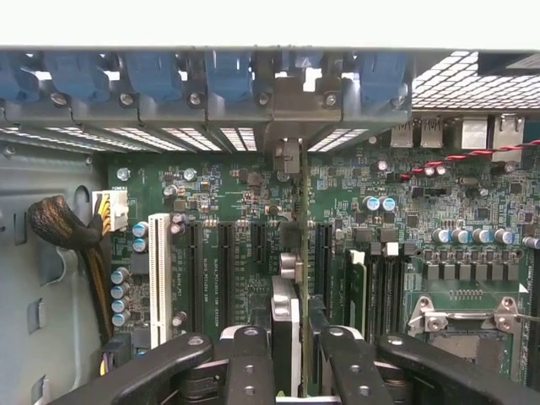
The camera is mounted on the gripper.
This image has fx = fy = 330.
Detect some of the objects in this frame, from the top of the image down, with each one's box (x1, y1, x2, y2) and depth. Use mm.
- red black twisted wire: [401, 139, 540, 181], 165 mm
- green computer motherboard: [109, 143, 540, 383], 195 mm
- black cable bundle: [28, 196, 113, 344], 143 mm

